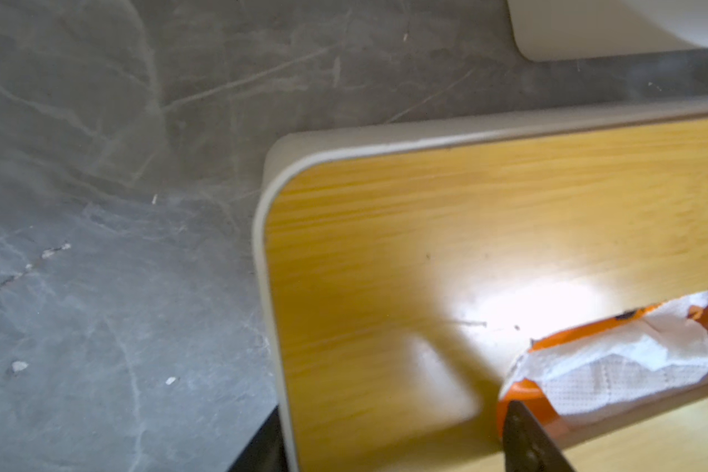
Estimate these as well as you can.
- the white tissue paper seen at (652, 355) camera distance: 117 mm.
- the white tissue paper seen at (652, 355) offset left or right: 81 mm right.
